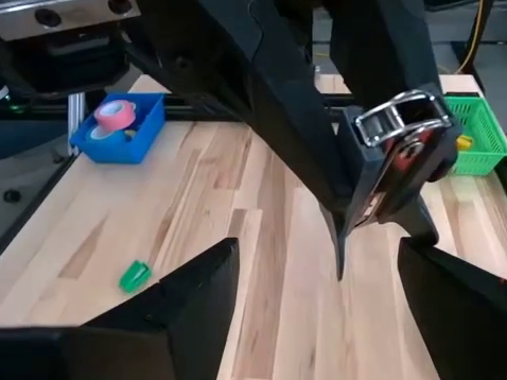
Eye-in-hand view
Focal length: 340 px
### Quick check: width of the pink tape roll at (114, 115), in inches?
2.3 in

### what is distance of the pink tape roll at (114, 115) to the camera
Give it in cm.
57.6 cm

